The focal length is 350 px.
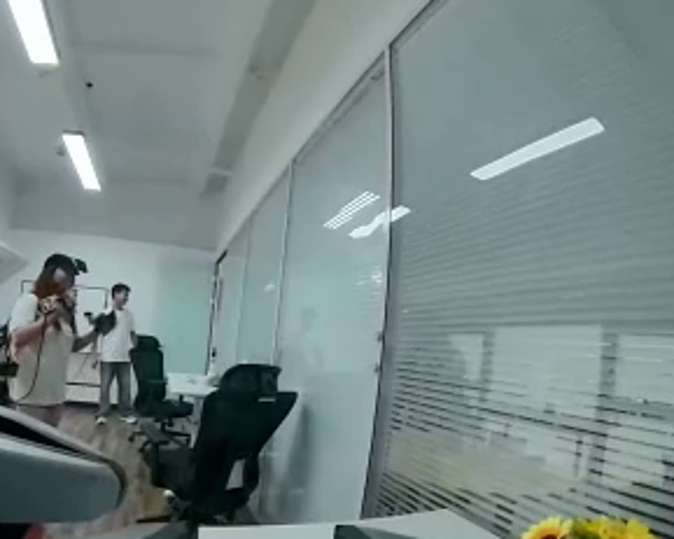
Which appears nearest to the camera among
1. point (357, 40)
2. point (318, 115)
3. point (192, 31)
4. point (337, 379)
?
point (337, 379)

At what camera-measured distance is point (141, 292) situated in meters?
4.388

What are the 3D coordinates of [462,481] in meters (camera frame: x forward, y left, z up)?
(0.749, -0.327, -0.489)

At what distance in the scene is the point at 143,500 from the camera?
5.611 feet

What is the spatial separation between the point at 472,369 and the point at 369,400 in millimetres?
419

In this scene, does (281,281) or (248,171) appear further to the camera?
(248,171)

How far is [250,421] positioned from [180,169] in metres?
4.085

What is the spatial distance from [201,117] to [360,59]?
8.394 feet

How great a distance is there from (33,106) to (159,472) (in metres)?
3.888

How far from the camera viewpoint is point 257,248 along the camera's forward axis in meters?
2.888

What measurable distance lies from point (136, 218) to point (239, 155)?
1.764 metres

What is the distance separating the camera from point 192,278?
185.60 inches

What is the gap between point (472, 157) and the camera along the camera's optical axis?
0.964 metres

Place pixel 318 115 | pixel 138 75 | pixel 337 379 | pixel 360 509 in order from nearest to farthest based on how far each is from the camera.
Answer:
1. pixel 360 509
2. pixel 337 379
3. pixel 318 115
4. pixel 138 75

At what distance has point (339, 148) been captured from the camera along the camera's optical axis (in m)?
1.735

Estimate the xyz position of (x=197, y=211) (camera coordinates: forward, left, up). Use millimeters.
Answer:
(4926, 1990, 911)

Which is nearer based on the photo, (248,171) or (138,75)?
(138,75)

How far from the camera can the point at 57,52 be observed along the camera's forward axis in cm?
175.3

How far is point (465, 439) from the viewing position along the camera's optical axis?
78.7cm

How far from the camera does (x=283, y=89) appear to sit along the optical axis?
9.345 ft

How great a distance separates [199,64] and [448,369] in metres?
3.239

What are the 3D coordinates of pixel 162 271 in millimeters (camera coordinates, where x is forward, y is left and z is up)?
(4567, 2423, 43)

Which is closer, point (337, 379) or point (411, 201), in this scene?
point (411, 201)
